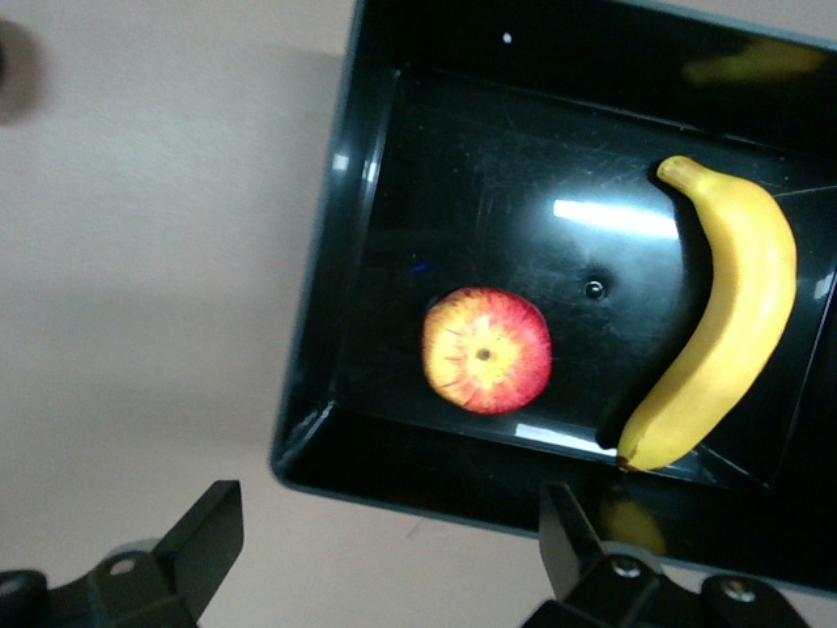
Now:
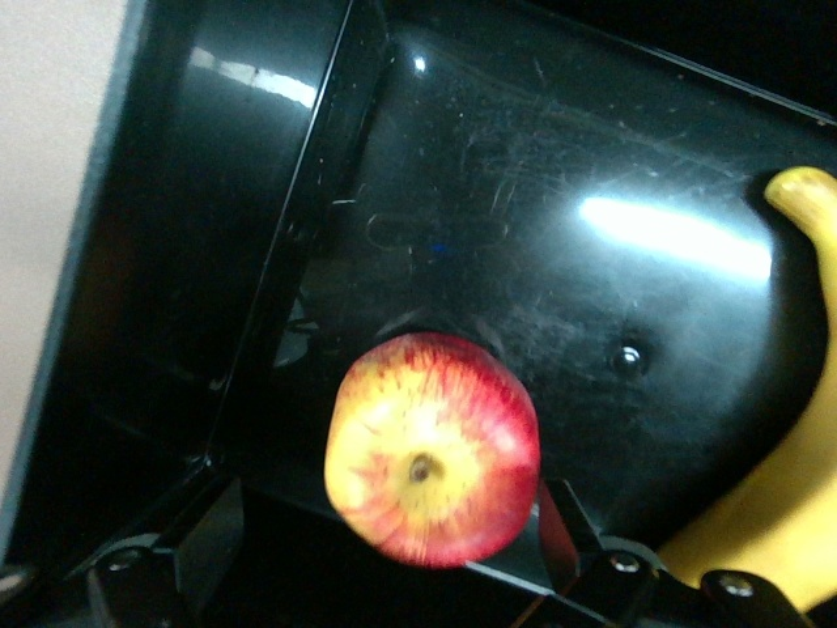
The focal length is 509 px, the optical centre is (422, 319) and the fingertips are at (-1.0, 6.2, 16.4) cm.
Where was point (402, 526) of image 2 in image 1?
[479, 388]
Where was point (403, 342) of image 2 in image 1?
[458, 290]
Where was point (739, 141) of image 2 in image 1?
[636, 146]
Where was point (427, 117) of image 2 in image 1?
[447, 158]
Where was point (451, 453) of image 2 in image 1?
[500, 342]
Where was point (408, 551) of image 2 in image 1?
[484, 403]
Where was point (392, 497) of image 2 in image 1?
[471, 372]
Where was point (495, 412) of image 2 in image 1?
[521, 313]
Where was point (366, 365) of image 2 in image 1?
[440, 305]
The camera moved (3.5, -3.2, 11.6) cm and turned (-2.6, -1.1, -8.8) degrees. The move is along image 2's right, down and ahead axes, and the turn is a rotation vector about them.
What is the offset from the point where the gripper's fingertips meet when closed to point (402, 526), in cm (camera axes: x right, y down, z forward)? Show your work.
Match in image 1: (479, 388)
Lens distortion: small
With the camera's turn undone = (479, 388) rotated by (2.6, 1.1, 8.8) degrees = (479, 373)
Shift in y = 373 - 526 = -153 px
Pixels from centre = 373 - 319 = 54 px
Depth = (focal length × move down - pixels from centre × move ahead) / shift = (509 × (-3.2) - 54 × 11.6) / (-153) = (-1628.8 - 626.4) / (-153) = -2255.2 / (-153) = 14.7 cm
Right of the camera = (x - centre x) × depth / focal length = (402 - 422) × 14.7 / 509 = -0.6 cm
Down from the camera = (y - centre y) × depth / focal length = (526 - 319) × 14.7 / 509 = 6.0 cm
From the fingertips = (right, down, depth) - fingertips = (-0.6, 6.0, 14.7) - (-1.0, 6.2, 16.4) = (0.4, -0.2, -1.7) cm
Is that point where the fingertips would close? yes
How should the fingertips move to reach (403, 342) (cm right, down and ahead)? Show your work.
Match in image 1: (458, 290)
Lens distortion: small
With the camera's turn undone = (458, 290) rotated by (2.6, 1.1, 8.8) degrees = (474, 273)
Shift in x = 474 - 403 = 71 px
Pixels from centre = 474 - 422 = 52 px
Depth = (focal length × move right - pixels from centre × move ahead) / shift = (509 × 3.5 - 52 × 11.6) / 71 = (1781.5 - 603.2) / 71 = 1178.3 / 71 = 16.6 cm
Right of the camera = (x - centre x) × depth / focal length = (403 - 422) × 16.6 / 509 = -0.6 cm
Down from the camera = (y - centre y) × depth / focal length = (342 - 319) × 16.6 / 509 = 0.8 cm
From the fingertips = (right, down, depth) - fingertips = (-0.6, 0.8, 16.6) - (-1.0, 6.2, 16.4) = (0.4, -5.4, 0.2) cm
Is that point where the fingertips would close? no
